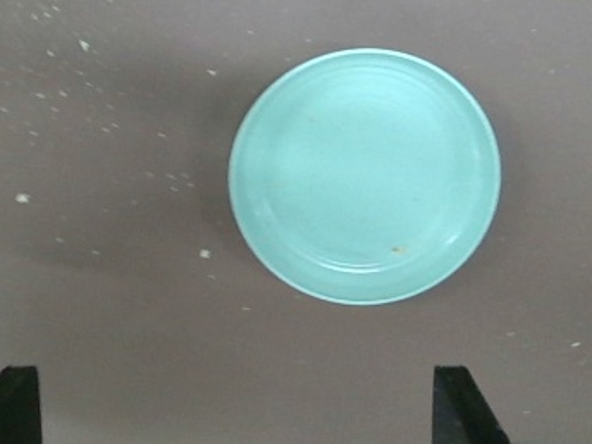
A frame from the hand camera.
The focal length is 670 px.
**Give the up/down error between the gripper's forward axis and the green plate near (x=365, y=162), measured in the wrist camera view.**
About 0.005 m up.

**How far sideways must you move the gripper to be aligned with the green plate?**
Roughly 0.075 m right for the green plate.

**Tool tip moves 0.9 m along its heading. Still short of the green plate afterwards?**
No

